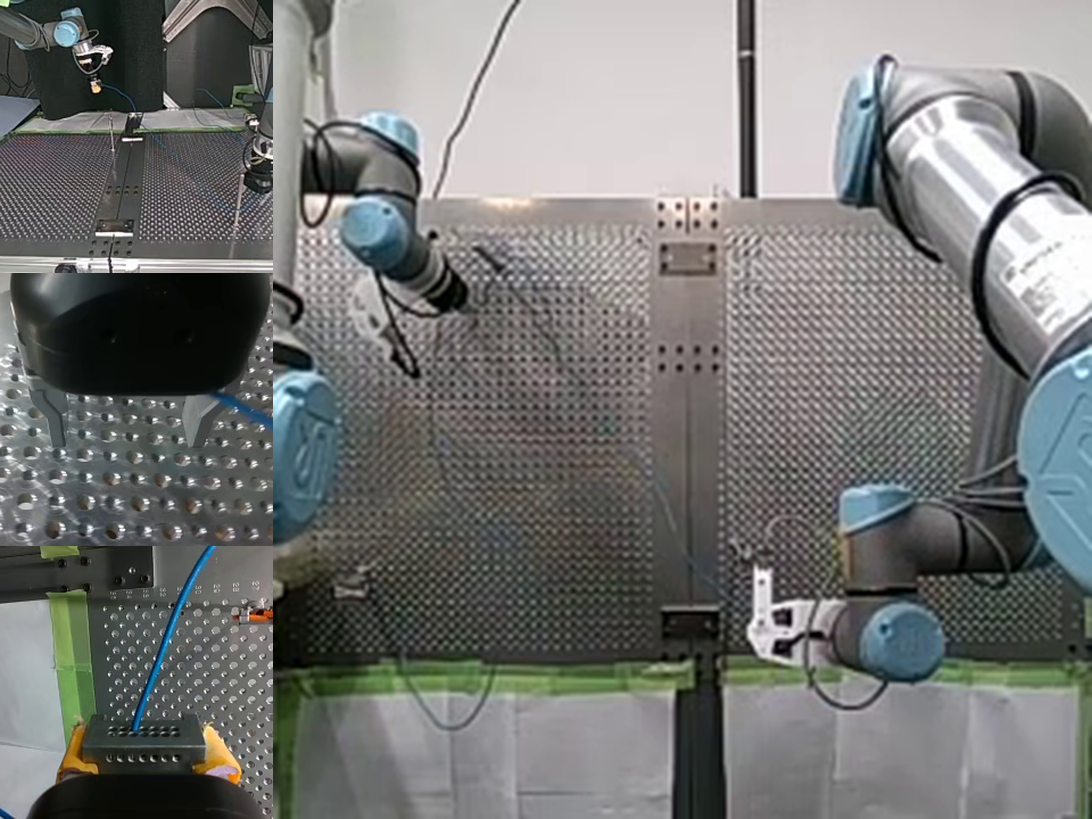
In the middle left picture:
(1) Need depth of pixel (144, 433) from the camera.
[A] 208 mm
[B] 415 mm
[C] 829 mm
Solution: A
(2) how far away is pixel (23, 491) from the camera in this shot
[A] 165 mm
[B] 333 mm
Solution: A
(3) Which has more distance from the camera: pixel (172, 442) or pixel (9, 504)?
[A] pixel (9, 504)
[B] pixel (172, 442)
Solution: B
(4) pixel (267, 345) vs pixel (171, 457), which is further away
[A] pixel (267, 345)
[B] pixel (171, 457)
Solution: A
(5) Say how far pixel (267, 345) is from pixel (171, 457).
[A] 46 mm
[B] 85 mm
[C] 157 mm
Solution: C
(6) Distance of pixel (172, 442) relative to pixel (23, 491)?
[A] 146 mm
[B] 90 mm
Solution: B
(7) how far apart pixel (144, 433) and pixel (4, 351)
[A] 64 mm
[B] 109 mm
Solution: B
